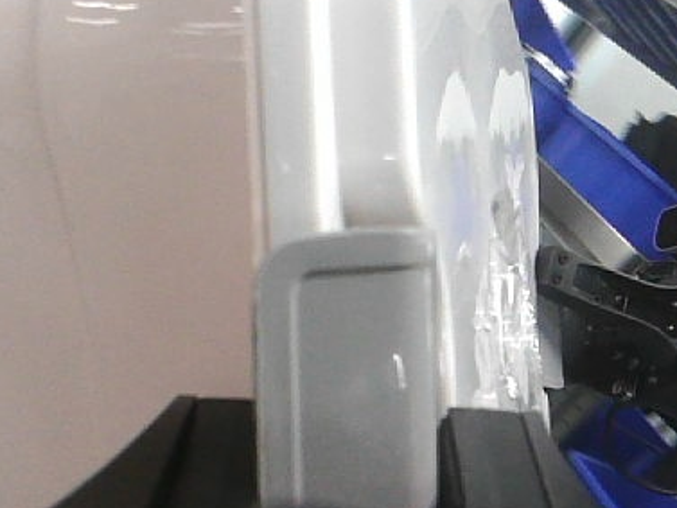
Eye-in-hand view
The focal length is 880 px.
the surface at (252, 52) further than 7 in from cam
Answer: No
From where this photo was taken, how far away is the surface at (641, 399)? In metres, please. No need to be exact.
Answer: In this image, the depth of the surface at (641, 399) is roughly 0.43 m.
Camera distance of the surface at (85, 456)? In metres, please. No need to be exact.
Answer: The range from the camera to the surface at (85, 456) is 0.17 m.
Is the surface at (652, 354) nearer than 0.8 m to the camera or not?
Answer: Yes
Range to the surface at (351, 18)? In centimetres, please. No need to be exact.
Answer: Along the camera's viewing axis, the surface at (351, 18) is 10 cm out.
